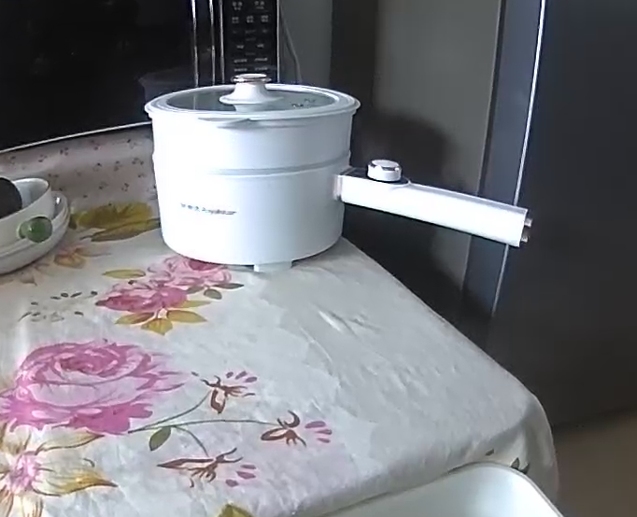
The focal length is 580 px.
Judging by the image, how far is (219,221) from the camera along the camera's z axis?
59.7cm

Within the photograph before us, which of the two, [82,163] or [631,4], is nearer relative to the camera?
[631,4]

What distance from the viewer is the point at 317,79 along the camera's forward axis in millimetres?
1113

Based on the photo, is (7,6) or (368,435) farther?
(7,6)

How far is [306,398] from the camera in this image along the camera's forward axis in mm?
433

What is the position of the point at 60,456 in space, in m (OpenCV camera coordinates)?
(-0.187, 0.134, 0.366)

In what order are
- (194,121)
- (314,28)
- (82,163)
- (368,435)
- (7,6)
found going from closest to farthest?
(368,435), (194,121), (7,6), (82,163), (314,28)

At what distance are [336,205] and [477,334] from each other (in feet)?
0.76

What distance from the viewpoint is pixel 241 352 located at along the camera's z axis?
0.49 m

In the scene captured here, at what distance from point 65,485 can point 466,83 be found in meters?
0.59

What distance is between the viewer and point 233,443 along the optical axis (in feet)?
1.26

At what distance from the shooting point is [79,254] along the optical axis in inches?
26.50

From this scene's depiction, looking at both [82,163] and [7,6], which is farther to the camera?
[82,163]

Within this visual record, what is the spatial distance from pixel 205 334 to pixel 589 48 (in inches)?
19.12

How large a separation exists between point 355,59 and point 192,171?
0.50 meters

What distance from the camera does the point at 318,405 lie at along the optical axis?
426mm

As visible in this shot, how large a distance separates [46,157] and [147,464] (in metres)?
0.56

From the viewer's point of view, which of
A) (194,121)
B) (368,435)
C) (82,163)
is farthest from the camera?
(82,163)

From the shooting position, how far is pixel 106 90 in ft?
2.36

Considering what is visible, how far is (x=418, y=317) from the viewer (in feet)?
1.81

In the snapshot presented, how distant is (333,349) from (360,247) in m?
0.53

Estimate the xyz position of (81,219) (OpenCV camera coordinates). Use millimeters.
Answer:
(-328, -69, 767)

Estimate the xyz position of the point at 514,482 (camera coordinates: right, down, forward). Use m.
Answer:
(0.163, 0.175, 0.424)
